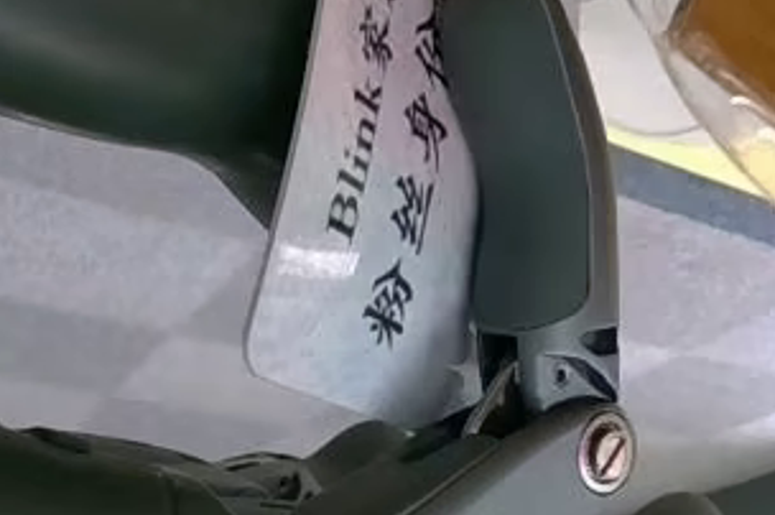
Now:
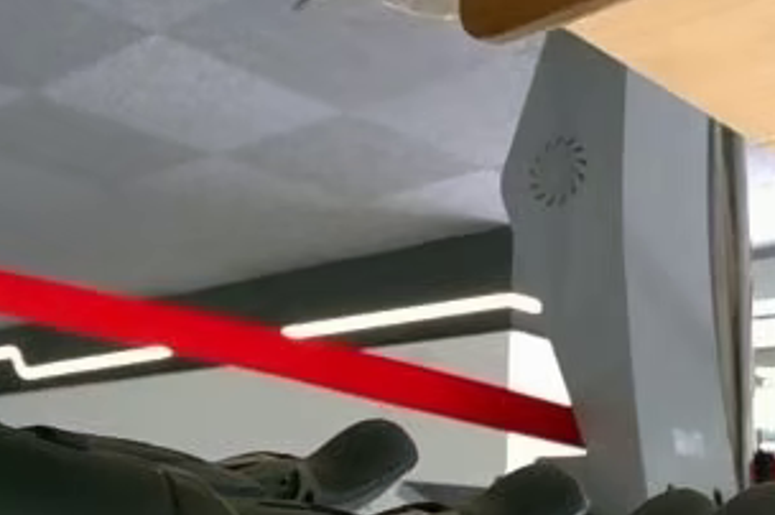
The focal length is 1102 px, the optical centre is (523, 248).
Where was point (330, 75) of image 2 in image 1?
[664, 320]
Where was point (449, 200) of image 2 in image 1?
out of view
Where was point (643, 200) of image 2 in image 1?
out of view
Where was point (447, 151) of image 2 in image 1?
out of view
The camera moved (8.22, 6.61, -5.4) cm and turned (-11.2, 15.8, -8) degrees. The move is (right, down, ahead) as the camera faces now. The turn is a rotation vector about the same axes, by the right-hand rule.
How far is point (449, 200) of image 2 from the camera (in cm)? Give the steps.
Match in image 1: out of view, so can't triangulate
Estimated depth ≈ 331.2 cm
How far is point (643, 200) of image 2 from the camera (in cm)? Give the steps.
Match in image 1: out of view, so can't triangulate
Estimated depth ≈ 136.6 cm
